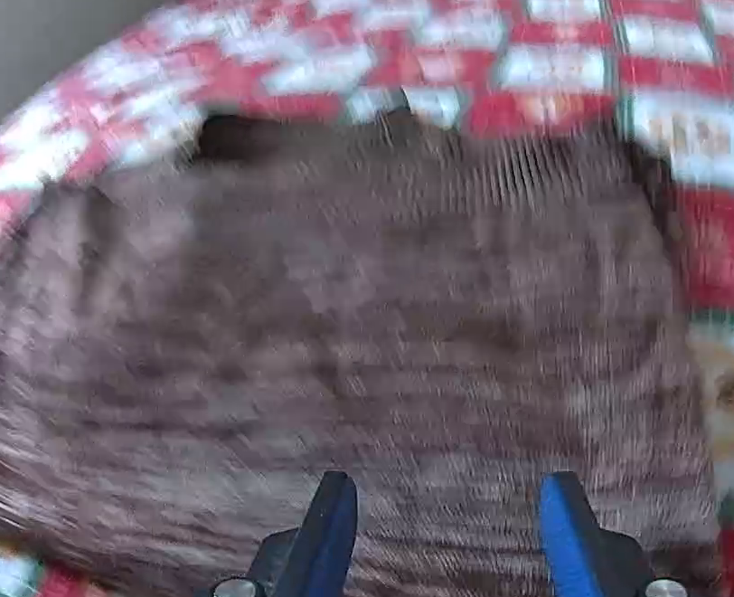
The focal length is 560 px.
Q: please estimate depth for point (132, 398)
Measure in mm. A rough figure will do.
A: It's about 210 millimeters away.
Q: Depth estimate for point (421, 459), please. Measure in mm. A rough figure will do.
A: 161 millimeters, roughly.
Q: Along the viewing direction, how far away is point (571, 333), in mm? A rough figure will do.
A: Close to 174 millimeters.
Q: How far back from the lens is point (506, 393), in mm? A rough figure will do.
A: Estimated at 167 millimeters.
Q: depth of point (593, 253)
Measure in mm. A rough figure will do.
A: It's roughly 197 millimeters from the lens.
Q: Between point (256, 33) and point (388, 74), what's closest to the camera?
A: Closer: point (388, 74)
